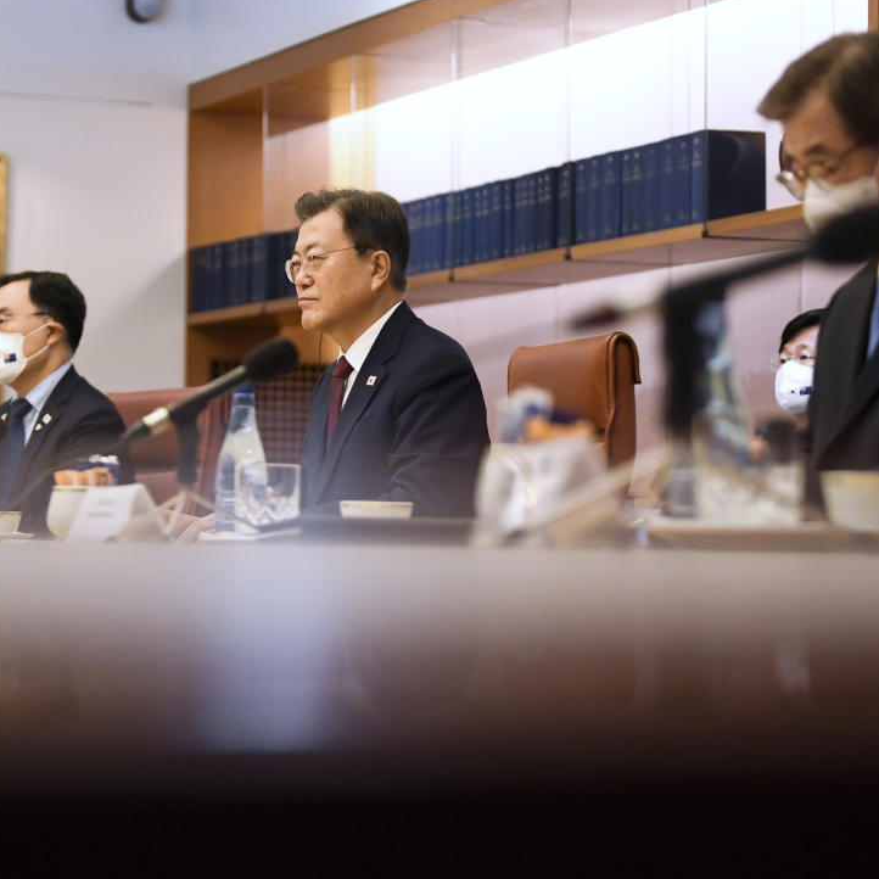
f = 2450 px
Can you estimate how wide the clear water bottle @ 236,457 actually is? around 0.3ft
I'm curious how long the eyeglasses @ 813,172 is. around 0.4ft
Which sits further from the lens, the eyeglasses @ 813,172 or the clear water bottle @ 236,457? the clear water bottle
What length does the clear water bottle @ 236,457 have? around 1.0ft
